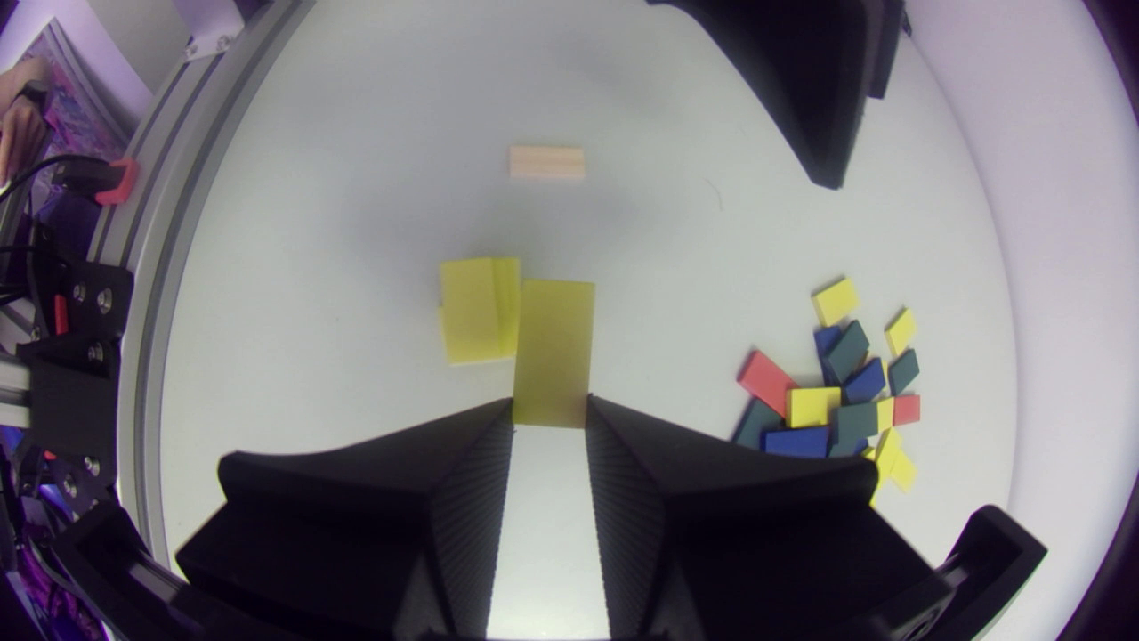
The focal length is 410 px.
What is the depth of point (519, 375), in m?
0.131
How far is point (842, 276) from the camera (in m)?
0.226
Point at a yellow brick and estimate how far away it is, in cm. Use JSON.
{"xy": [555, 323], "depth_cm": 13.4}
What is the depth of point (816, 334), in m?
0.208
